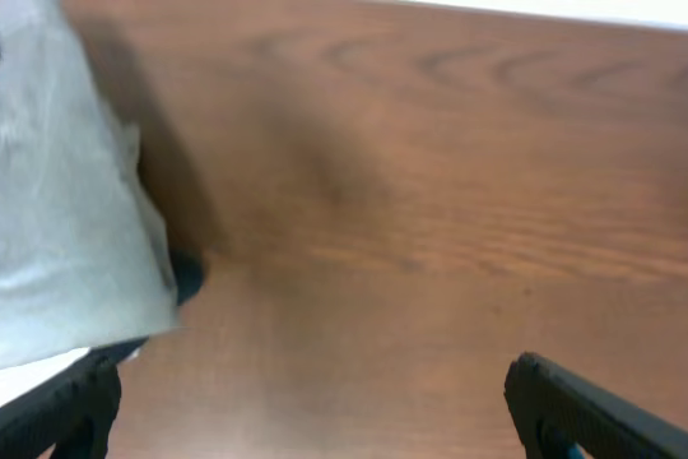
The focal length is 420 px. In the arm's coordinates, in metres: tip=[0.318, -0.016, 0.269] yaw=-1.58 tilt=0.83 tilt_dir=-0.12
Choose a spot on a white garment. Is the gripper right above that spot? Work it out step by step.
White garment: pixel (38, 278)
Spot straight below the gripper: (273, 384)
Offset right in the image ≈ -0.125 m
Offset up in the image ≈ 0.048 m
Image right, in the arm's axes = (cos(yaw), sin(yaw)) = (cos(-1.58), sin(-1.58)) = (-0.009, -1.000)
Image up, in the arm's axes = (-sin(yaw), cos(yaw)) = (1.000, -0.009)
Move = offset right × image right + offset up × image up = -0.125 × (-0.009, -1.000) + 0.048 × (1.000, -0.009) = (0.049, 0.125) m
New position = tip + move = (0.318, -0.016) + (0.049, 0.125) = (0.367, 0.109) m
Length of the move = √(0.049² + 0.125²) = 0.134 m
Lined up (within 0.02 m)? 0.134 ≥ 0.02, so no
